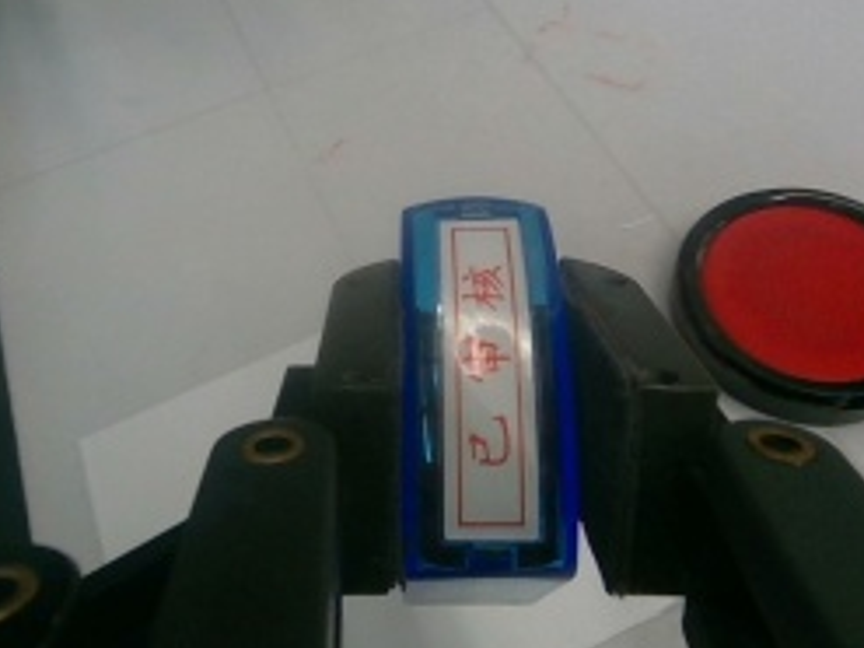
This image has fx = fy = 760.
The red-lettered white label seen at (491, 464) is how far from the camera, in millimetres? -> ~86 millimetres
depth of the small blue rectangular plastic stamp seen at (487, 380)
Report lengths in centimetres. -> ~8.9 centimetres
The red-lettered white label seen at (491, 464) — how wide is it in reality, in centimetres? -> ~1.0 centimetres
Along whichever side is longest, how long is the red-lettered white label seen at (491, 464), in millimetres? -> ~38 millimetres
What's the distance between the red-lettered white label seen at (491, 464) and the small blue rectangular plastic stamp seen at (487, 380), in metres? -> ~0.010 metres
